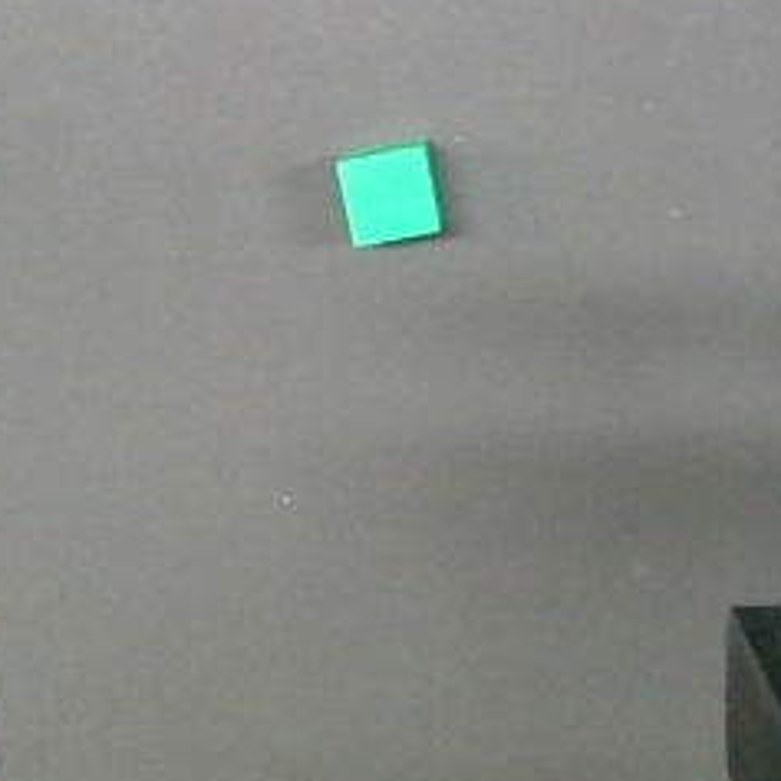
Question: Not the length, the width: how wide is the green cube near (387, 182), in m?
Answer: Around 0.037 m, I'd say.

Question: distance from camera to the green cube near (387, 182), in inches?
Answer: I'd say 20.2 in.

